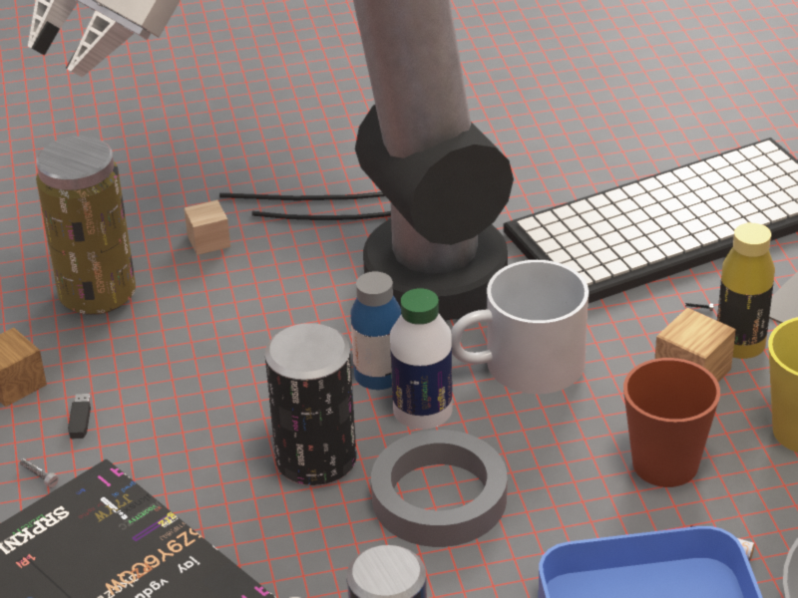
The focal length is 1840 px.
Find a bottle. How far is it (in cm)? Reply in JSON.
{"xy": [421, 362], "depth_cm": 148.2}
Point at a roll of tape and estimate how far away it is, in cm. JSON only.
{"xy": [439, 521], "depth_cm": 141.2}
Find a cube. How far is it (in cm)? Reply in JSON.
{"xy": [206, 227], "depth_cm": 170.8}
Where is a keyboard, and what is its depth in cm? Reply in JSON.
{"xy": [665, 218], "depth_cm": 171.7}
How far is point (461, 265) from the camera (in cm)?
163.8
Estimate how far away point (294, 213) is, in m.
1.770
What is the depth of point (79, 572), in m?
1.386
